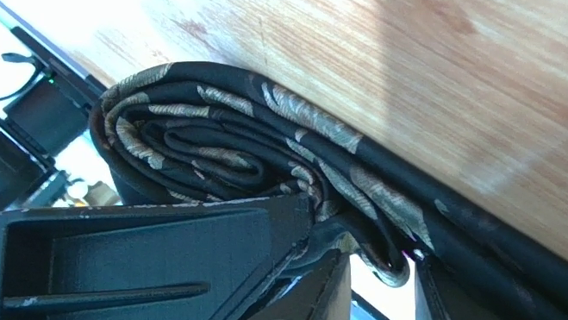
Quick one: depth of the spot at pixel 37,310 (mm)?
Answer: About 157 mm.
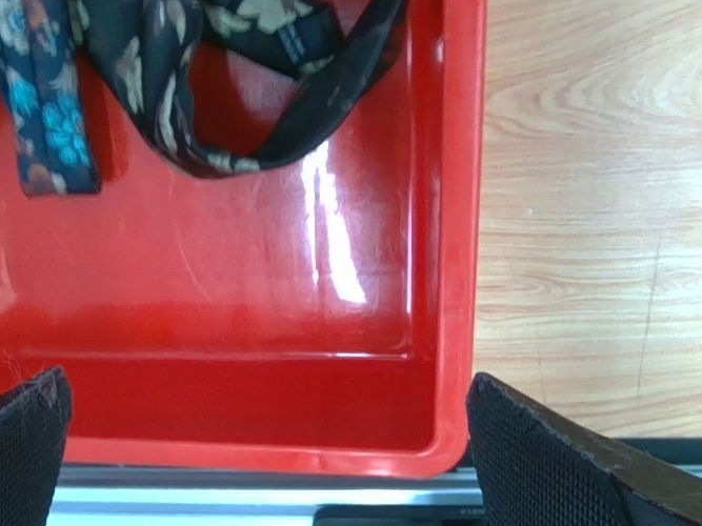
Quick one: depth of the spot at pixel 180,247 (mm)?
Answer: About 339 mm.
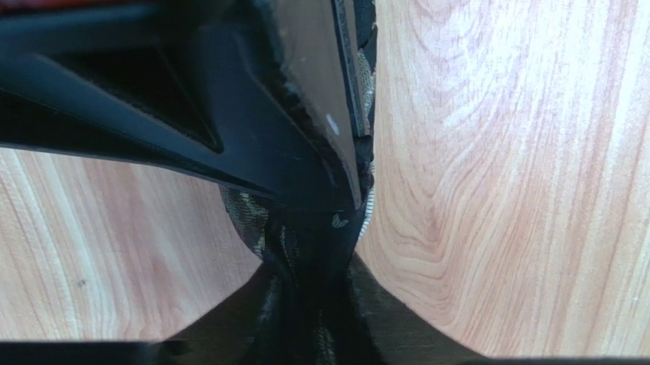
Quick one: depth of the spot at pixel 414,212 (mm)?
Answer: About 143 mm.
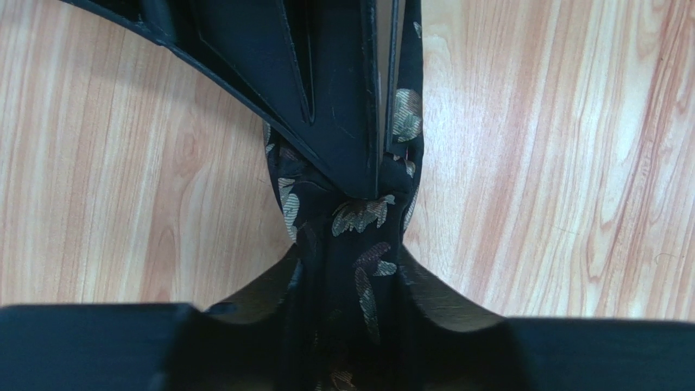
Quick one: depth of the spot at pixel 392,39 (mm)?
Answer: About 99 mm.
